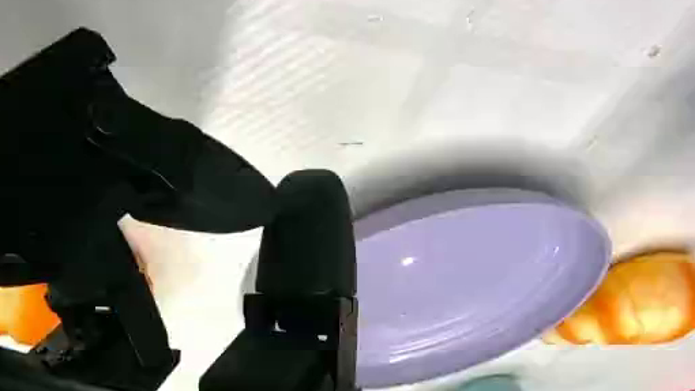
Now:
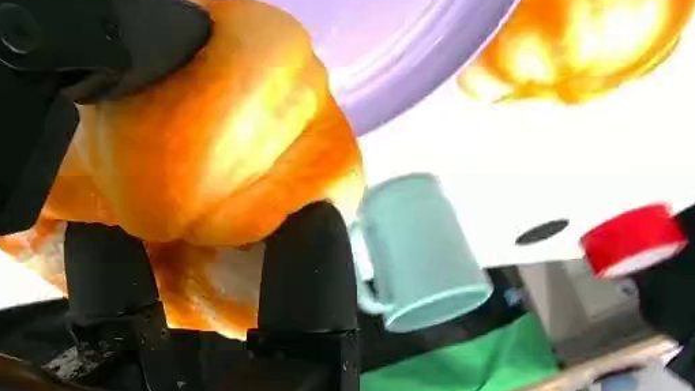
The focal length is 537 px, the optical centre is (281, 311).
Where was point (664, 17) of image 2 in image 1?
[686, 313]
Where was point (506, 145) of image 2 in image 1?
[573, 355]
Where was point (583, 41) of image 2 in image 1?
[629, 325]
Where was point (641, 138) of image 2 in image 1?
[690, 346]
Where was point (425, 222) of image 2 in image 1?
out of view
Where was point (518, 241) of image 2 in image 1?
out of view
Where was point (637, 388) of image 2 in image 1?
out of view
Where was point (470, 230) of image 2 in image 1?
out of view
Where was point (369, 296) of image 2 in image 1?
out of view
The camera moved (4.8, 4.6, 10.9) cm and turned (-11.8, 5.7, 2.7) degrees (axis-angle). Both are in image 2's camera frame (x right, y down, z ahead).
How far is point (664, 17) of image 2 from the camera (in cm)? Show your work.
Match in image 1: (686, 313)
Lens distortion: small
With the camera's turn undone = (686, 313) rotated by (11.8, -5.7, -2.7) degrees = (613, 187)
Disparity in y = 187 − 17 = 170 px
Pixels from centre = 187 − 311 = -124 px
Depth = (focal length × move down − pixels from centre × move ahead) / disparity = (537 × 4.6 − (-124) × 10.9) / 170 = (2470.2 − (-1351.6)) / 170 = 3821.8 / 170 = 22.5 cm
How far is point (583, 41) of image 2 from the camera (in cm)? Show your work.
Match in image 1: (629, 325)
Lens distortion: small
With the camera's turn undone = (629, 325) rotated by (11.8, -5.7, -2.7) degrees = (561, 201)
Disparity in y = 201 − 41 = 160 px
Pixels from centre = 201 − 311 = -110 px
Depth = (focal length × move down − pixels from centre × move ahead) / disparity = (537 × 4.6 − (-110) × 10.9) / 160 = (2470.2 − (-1199)) / 160 = 3669.2 / 160 = 22.9 cm
